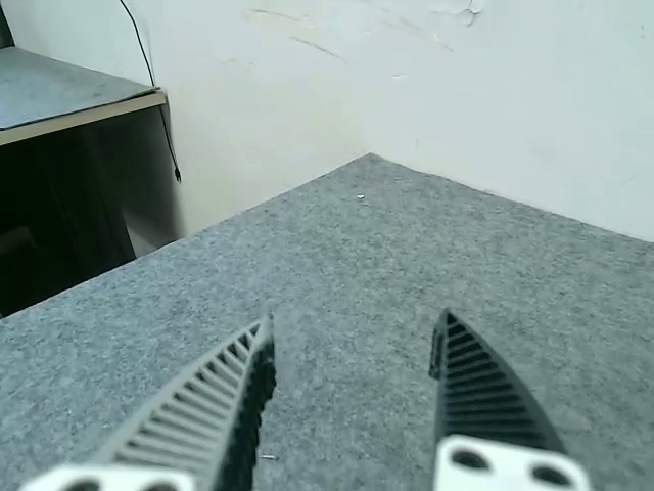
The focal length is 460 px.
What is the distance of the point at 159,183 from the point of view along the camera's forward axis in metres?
1.139

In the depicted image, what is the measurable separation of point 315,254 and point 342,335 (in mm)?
121

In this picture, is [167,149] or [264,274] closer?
[264,274]

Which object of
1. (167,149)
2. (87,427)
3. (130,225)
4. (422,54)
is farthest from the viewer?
(130,225)

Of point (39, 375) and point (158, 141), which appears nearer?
point (39, 375)

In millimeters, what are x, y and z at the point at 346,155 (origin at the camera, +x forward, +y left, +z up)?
(657, -30, 130)

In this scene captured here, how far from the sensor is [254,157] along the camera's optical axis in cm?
80.1

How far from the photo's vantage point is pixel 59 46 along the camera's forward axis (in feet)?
3.968

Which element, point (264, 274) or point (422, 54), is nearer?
point (264, 274)

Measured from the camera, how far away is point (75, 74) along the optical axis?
1109 mm

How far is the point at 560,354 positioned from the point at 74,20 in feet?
4.032

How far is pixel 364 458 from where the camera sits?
0.857ft

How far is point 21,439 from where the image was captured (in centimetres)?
28.6

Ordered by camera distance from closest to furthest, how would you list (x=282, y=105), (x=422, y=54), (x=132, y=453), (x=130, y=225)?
(x=132, y=453) → (x=422, y=54) → (x=282, y=105) → (x=130, y=225)

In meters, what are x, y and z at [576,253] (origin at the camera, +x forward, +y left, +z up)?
(0.404, -0.219, -0.005)

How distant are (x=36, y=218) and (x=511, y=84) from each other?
4.541 feet

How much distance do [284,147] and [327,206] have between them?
0.238 m

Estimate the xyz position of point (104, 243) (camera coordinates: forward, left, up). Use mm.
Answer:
(1233, 589, 8)

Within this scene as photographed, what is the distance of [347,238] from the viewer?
1.539 ft

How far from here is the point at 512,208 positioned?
0.484 metres

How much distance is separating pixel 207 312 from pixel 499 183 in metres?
0.338

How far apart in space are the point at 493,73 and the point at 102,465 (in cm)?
47.6

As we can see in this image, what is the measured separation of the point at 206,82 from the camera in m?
0.807
